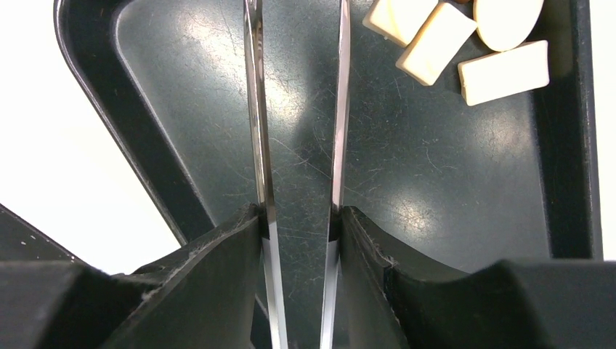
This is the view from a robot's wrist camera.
Hey, is the black tray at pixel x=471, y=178 within 9 cm of your fingertips right now? True or false?
false

